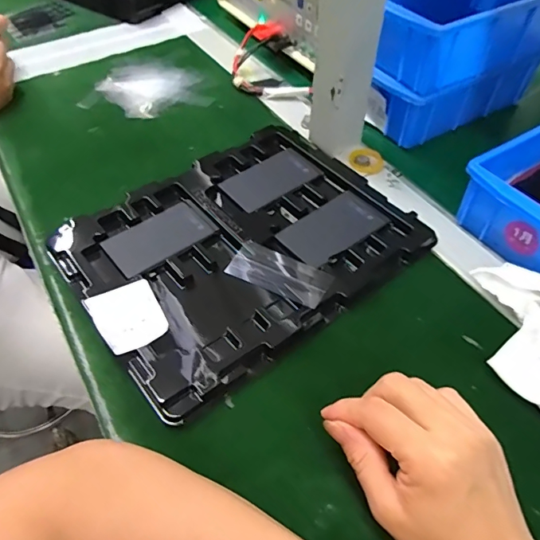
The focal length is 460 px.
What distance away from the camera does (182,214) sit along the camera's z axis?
1.392 feet

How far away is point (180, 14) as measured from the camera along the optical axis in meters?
0.718

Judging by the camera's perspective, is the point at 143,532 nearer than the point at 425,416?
Yes

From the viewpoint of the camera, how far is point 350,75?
426mm

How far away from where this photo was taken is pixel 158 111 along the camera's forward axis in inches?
21.69

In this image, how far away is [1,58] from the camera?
53.4 cm

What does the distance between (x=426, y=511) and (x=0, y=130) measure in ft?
1.854

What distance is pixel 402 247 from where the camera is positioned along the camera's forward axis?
1.307ft

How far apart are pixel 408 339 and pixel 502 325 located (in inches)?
2.83

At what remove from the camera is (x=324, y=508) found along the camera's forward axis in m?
0.272

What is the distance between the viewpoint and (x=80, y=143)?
492 mm

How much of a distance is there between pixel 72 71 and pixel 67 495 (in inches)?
22.87

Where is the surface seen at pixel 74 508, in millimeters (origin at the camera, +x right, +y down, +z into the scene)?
(-94, 115, 212)

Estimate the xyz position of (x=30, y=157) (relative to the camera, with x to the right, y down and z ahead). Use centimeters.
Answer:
(-25.6, -12.0, 48.2)

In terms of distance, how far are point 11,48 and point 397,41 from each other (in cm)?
54.8

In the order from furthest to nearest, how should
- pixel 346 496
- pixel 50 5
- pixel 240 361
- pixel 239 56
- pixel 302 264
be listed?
pixel 50 5, pixel 239 56, pixel 302 264, pixel 240 361, pixel 346 496

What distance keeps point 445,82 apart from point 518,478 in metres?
0.347

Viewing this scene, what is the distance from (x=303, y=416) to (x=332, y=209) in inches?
7.96

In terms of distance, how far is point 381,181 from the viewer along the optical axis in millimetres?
466

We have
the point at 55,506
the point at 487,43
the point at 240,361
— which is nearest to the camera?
the point at 55,506

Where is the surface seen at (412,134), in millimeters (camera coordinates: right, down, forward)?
(148, -141, 490)

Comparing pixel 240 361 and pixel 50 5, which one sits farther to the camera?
pixel 50 5
